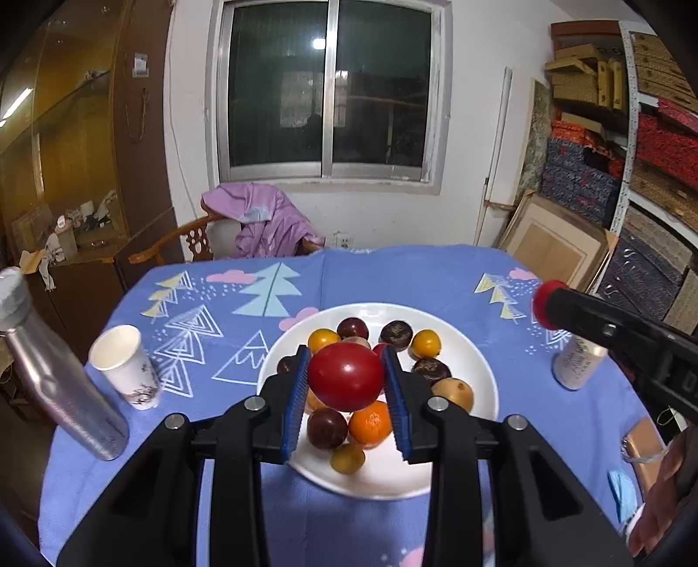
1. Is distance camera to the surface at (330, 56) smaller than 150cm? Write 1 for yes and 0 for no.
1
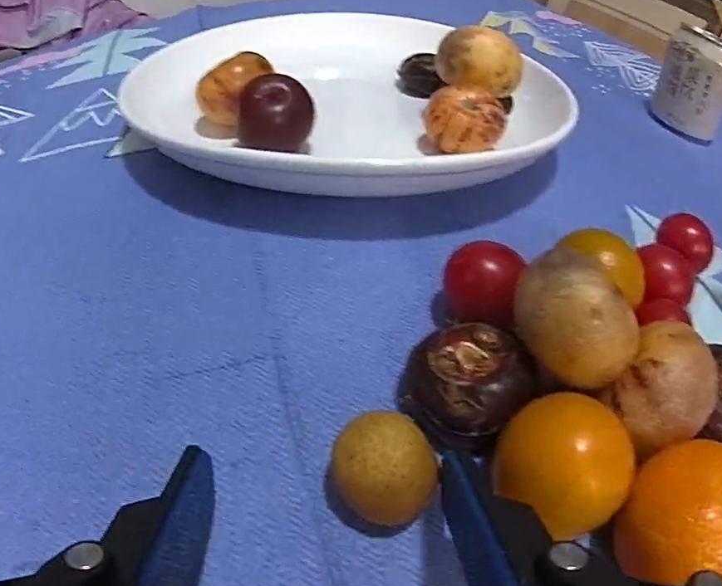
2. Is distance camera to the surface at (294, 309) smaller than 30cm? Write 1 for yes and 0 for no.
1
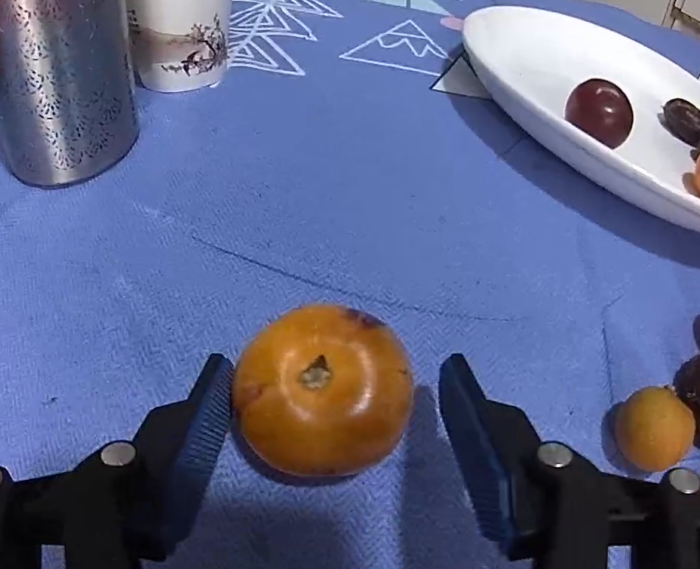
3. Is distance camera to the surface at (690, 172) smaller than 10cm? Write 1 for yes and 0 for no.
0
